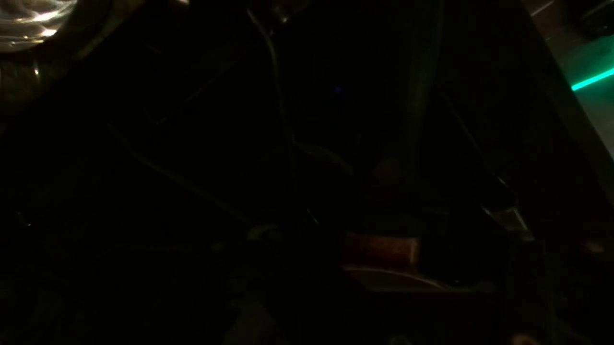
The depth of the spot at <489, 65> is 20.8 centimeters.
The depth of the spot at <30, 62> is 26.4 centimeters.
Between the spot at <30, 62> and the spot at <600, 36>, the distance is 38.6 centimeters.
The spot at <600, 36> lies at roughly 21.1 centimeters from the camera.
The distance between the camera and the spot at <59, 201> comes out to 28.2 centimeters.
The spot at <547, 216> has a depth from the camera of 22.5 centimeters.
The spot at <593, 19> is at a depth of 20.3 centimeters.
